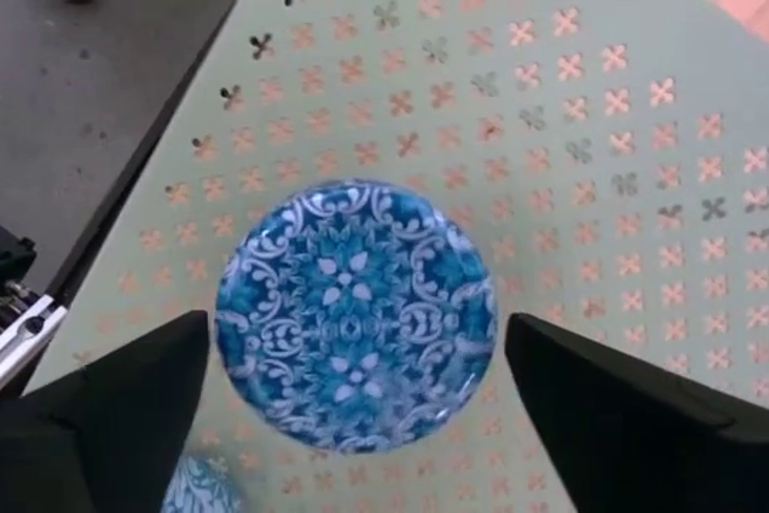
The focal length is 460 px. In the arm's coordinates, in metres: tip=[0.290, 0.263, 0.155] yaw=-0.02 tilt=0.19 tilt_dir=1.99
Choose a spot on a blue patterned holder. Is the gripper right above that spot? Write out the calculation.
Blue patterned holder: pixel (352, 314)
Going straight down, the gripper lands at: (364, 333)
Offset right in the image ≈ -0.003 m
Offset up in the image ≈ 0.008 m
Image right, in the arm's axes = (cos(yaw), sin(yaw)) = (cos(-0.02), sin(-0.02)) = (1.000, -0.020)
Image up, in the arm's axes = (-sin(yaw), cos(yaw)) = (0.020, 1.000)
Move = offset right × image right + offset up × image up = -0.003 × (1.000, -0.020) + 0.008 × (0.020, 1.000) = (-0.003, 0.008) m
New position = tip + move = (0.290, 0.263) + (-0.003, 0.008) = (0.287, 0.271) m
Distance to move = √((-0.003)² + 0.008²) = 0.009 m
Lined up (within 0.02 m)? 0.009 < 0.02, so yes
